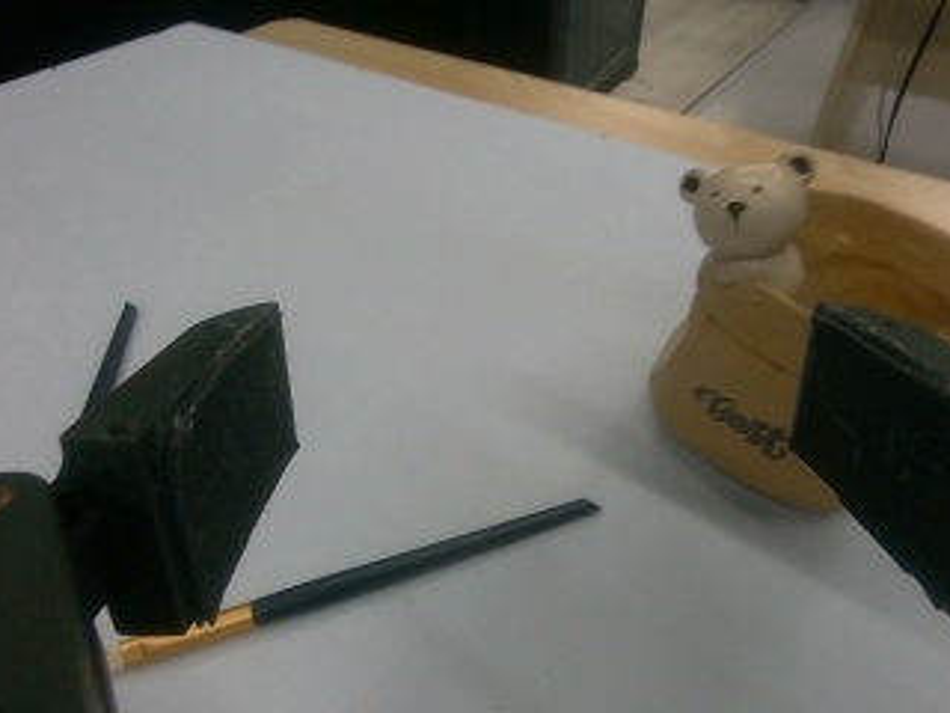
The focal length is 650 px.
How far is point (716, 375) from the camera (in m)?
0.194
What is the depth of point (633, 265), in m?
0.304
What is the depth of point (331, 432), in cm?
23.5
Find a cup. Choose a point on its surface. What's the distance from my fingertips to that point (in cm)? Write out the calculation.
Where the fingertips would meet: at (548, 393), depth ≈ 11.2 cm
Cup: at (728, 387), depth ≈ 19.2 cm
Forward = object depth - fingertip depth = 19.2 - 11.2 = 8.0 cm
Right of the fingertips ≈ 6.0 cm
Down from the fingertips ≈ 0.3 cm
Total distance = √(forward² + right² + down²) = √(8.0² + 6.0² + 0.3²) = 10.0 cm
